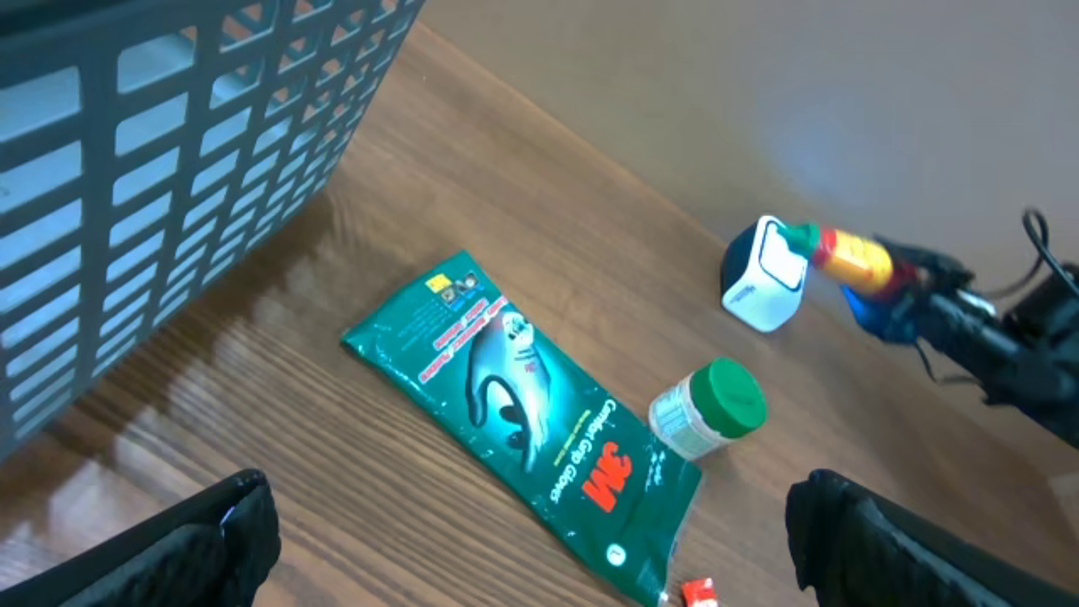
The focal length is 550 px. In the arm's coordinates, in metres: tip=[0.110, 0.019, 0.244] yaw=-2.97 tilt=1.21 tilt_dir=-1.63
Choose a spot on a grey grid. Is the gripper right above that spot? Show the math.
Grey grid: pixel (128, 226)
Where the gripper would land: below the picture
Offset right in the picture ≈ -0.112 m
Offset up in the picture ≈ 0.119 m
Picture right, in the arm's axes = (cos(yaw), sin(yaw)) = (cos(-2.97), sin(-2.97)) = (-0.985, -0.171)
Picture up, in the arm's axes = (-sin(yaw), cos(yaw)) = (0.171, -0.985)
Move = offset right × picture right + offset up × picture up = -0.112 × (-0.985, -0.171) + 0.119 × (0.171, -0.985) = (0.131, -0.098) m
Target = tip + move = (0.110, 0.019) + (0.131, -0.098) = (0.241, -0.079) m
Distance to move = √(0.131² + (-0.098)²) = 0.164 m
Lined up (within 0.02 m)? 0.164 ≥ 0.02, so no
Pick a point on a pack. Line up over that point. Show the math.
Pack: pixel (447, 338)
Where the gripper would land: below the picture
Offset right in the picture ≈ 0.061 m
Offset up in the picture ≈ 0.208 m
Picture right, in the arm's axes = (cos(yaw), sin(yaw)) = (cos(-2.97), sin(-2.97)) = (-0.985, -0.171)
Picture up, in the arm's axes = (-sin(yaw), cos(yaw)) = (0.171, -0.985)
Move = offset right × picture right + offset up × picture up = 0.061 × (-0.985, -0.171) + 0.208 × (0.171, -0.985) = (-0.025, -0.215) m
Target = tip + move = (0.110, 0.019) + (-0.025, -0.215) = (0.085, -0.196) m
Distance to move = √((-0.025)² + (-0.215)²) = 0.216 m
Already lined up (within 0.02 m)? 0.216 ≥ 0.02, so no
